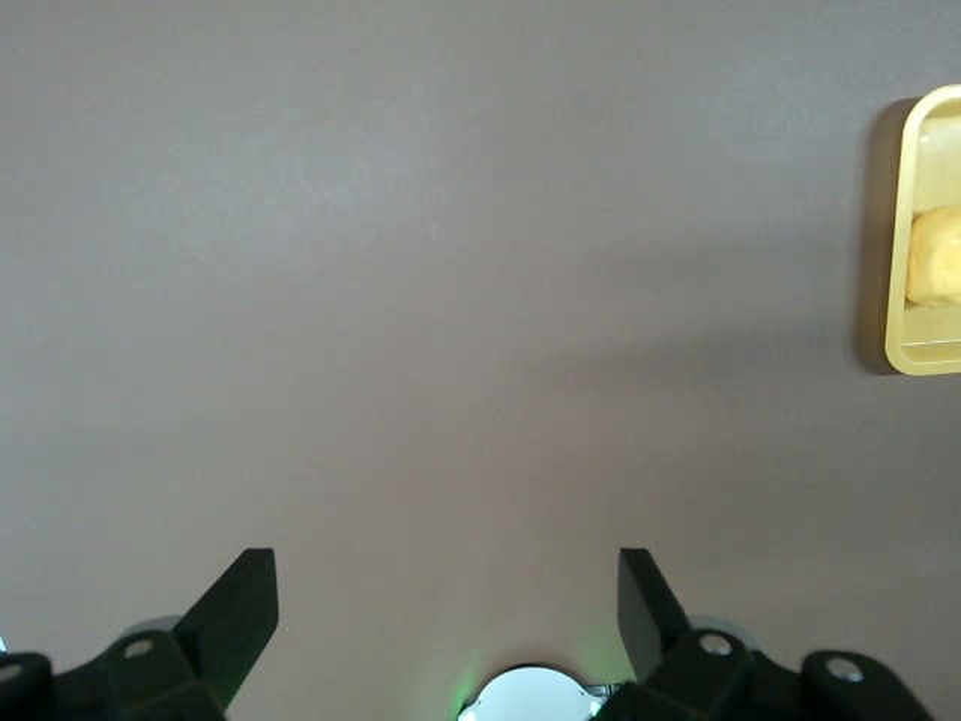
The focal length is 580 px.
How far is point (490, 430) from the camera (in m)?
0.62
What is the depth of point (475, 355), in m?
0.61
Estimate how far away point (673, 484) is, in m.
0.63
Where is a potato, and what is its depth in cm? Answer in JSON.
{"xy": [939, 256], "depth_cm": 52.0}
